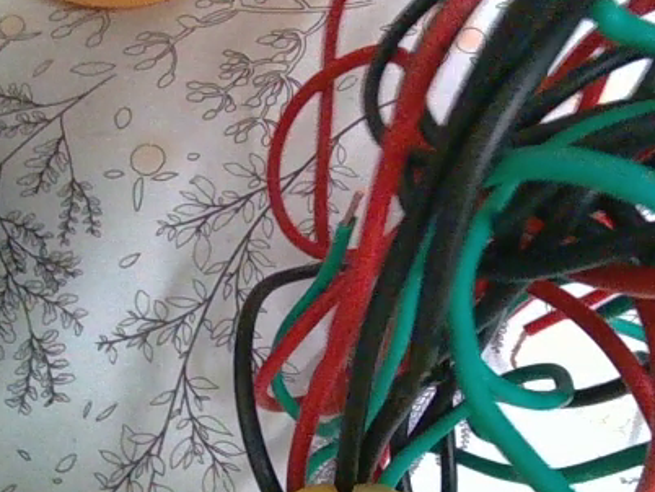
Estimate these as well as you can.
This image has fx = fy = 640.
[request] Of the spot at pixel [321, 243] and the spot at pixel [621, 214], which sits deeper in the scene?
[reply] The spot at pixel [321, 243] is the more distant one.
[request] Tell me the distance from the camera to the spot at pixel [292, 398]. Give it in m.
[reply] Roughly 0.143 m.
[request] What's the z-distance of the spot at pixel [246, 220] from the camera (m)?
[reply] Roughly 0.166 m from the viewpoint.
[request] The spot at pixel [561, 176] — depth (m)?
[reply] The spot at pixel [561, 176] sits about 0.066 m away.
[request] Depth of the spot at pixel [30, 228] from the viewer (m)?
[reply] It's roughly 0.159 m from the lens.
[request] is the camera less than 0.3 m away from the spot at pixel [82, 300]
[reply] Yes
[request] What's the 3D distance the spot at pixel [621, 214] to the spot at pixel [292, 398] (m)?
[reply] ~0.090 m
